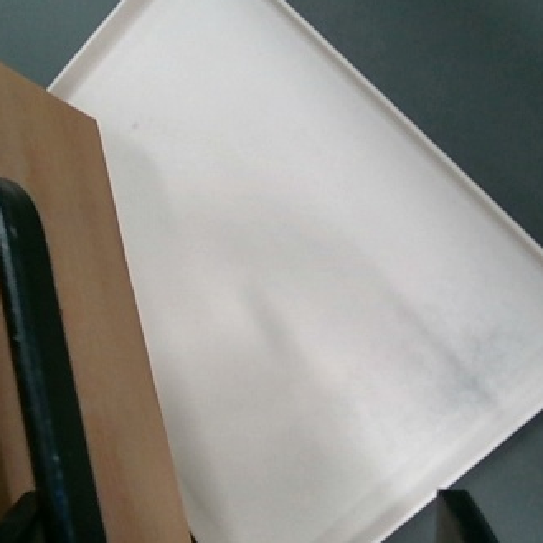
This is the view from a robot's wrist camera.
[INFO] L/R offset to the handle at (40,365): Left 4.2 centimetres
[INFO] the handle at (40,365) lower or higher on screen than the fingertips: Higher
